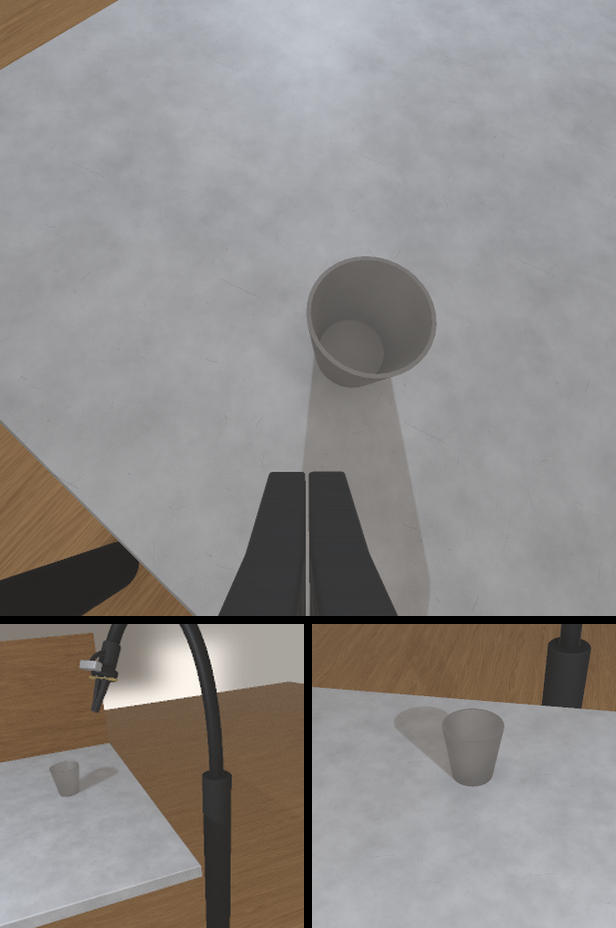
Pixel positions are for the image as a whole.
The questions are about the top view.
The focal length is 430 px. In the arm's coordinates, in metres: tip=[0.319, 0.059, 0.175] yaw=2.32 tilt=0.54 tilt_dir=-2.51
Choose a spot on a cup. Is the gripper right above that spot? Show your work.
Cup: pixel (368, 321)
Going straight down, the gripper lands at: (285, 494)
Error right in the picture ≈ 0.070 m
Error up in the picture ≈ 0.136 m
Picture right, in the arm's axes = (cos(yaw), sin(yaw)) = (cos(2.32), sin(2.32)) = (-0.681, 0.732)
Picture up, in the arm's axes = (-sin(yaw), cos(yaw)) = (-0.732, -0.681)
Move = error right * picture right + error up * picture up = 0.070 * (-0.681, 0.732) + 0.136 * (-0.732, -0.681) = (-0.147, -0.041) m
Goal = tip + move = (0.319, 0.059) + (-0.147, -0.041) = (0.172, 0.018) m
Length of the move = sqrt((-0.147)^2 + (-0.041)^2) = 0.153 m
Lined up (within 0.02 m)? 0.153 >= 0.02, so no
